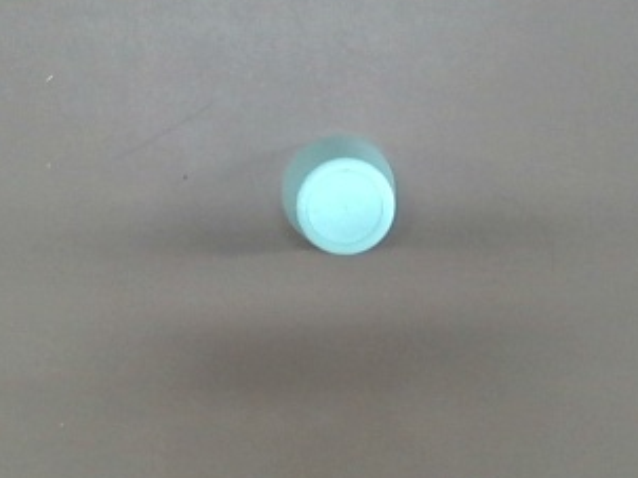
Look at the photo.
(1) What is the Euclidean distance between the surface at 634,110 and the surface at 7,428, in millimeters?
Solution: 482
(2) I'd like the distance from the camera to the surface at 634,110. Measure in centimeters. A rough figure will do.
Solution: 55
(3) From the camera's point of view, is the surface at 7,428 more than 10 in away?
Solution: yes
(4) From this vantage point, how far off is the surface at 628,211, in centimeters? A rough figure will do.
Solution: 56
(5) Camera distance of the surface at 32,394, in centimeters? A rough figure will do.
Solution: 56
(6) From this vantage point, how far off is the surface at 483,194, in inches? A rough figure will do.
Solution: 22
